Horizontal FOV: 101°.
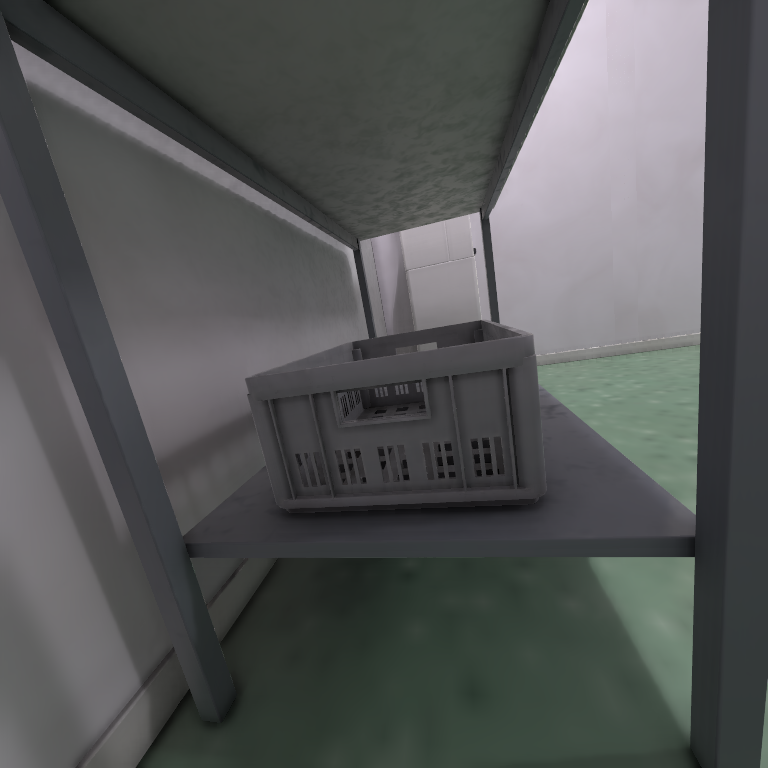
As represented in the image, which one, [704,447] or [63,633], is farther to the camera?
[63,633]

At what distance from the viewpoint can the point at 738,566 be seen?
214 mm

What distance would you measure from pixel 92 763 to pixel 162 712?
75mm

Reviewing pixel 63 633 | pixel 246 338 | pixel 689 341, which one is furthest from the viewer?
pixel 689 341

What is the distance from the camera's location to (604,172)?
1.600 m

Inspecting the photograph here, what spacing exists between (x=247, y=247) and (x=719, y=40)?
0.699 m

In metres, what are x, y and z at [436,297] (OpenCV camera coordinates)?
(0.255, -0.419, 1.522)

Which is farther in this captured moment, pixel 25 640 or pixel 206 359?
pixel 206 359

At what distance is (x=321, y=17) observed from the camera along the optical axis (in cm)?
35.3

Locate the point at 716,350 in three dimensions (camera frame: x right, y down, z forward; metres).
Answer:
(0.212, -0.021, 0.200)

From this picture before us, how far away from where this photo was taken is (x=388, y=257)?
1.900 meters

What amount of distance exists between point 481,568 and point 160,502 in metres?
0.475

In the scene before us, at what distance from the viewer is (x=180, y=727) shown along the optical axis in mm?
373

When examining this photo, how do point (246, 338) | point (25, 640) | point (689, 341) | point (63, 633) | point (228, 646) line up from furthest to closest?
point (689, 341) > point (246, 338) > point (228, 646) > point (63, 633) > point (25, 640)

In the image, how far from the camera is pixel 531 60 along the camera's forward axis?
46.7cm

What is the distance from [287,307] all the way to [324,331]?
8.82 inches

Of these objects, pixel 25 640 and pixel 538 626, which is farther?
pixel 538 626

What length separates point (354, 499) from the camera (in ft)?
1.128

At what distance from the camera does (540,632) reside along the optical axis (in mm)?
406

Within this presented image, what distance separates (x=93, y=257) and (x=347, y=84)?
0.417m

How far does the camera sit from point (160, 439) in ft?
1.394

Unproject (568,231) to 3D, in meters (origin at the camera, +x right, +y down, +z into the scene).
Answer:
(0.993, -0.821, 1.689)

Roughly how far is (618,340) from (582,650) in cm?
184.3
